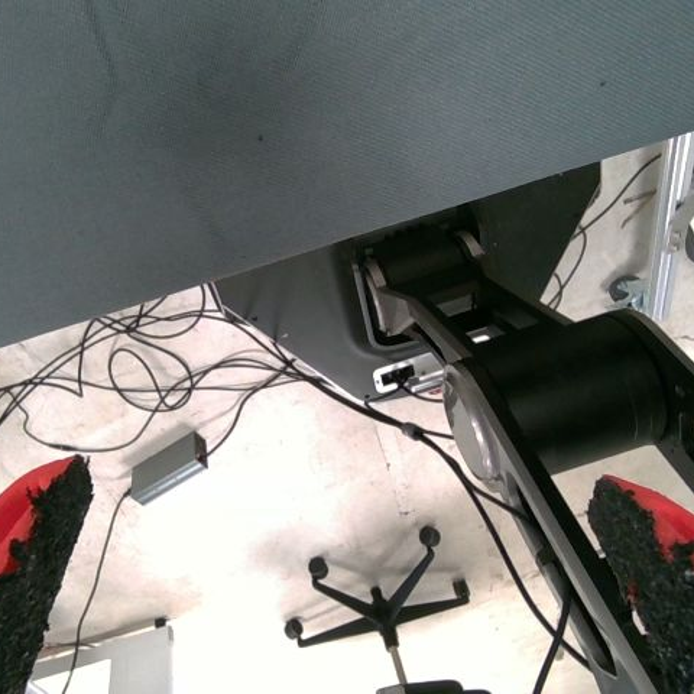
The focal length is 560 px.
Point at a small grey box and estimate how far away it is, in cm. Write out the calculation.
Position in the image: (175, 463)
Endpoints: (131, 489), (206, 445)
Apparent span = sqrt((206 - 131)^2 + (489 - 445)^2) = 87 px
True span: about 23.3 cm
Distance from the camera = focal length * true span / apparent span = 560 * 23.3 / 87 = 150.0 cm
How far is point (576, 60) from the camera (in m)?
0.169
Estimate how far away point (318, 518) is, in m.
1.741
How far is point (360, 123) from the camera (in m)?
0.169
